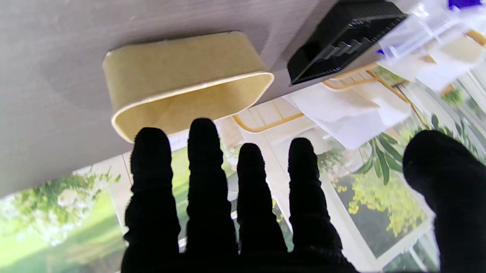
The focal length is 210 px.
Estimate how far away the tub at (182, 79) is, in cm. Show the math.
Physical size ~ 14.2 cm
Edges: (110, 98), (264, 67)
Size in the image = sqrt((264 - 110)**2 + (98 - 67)**2) = 157 px
Distance from the camera = focal length * physical size / size in the image = 210 * 14.2 / 157 = 19.0 cm
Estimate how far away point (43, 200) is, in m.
0.39
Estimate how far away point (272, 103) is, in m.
0.56
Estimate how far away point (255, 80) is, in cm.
26.3
